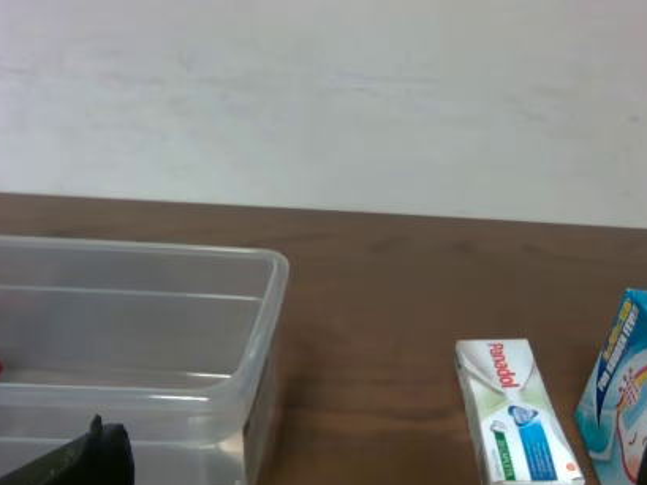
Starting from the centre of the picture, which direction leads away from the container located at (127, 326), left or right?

right

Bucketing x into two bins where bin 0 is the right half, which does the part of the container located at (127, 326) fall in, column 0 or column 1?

column 1

